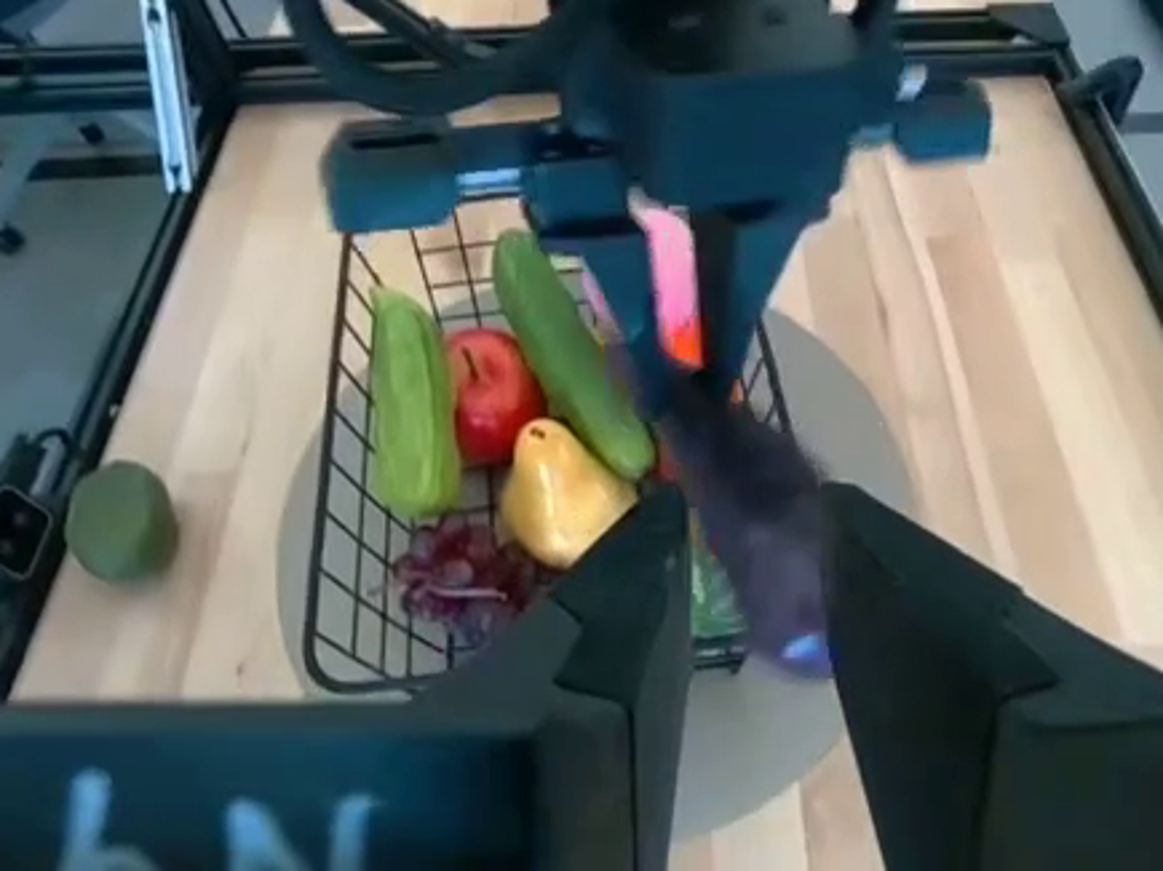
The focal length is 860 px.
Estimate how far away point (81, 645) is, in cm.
48.9
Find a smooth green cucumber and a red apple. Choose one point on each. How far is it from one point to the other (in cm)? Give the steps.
Smooth green cucumber: pixel (557, 340), depth ≈ 48.3 cm
Red apple: pixel (498, 394), depth ≈ 49.5 cm
Gap in the image plane ≈ 4.6 cm
Depth gap = 49.5 - 48.3 = 1.2 cm
Distance = √(gap in the image plane² + depth gap²) = √(4.6² + 1.2²) = 4.8 cm
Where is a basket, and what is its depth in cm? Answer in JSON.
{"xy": [375, 647], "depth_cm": 48.0}
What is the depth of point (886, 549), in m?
0.086
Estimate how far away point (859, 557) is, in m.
0.088
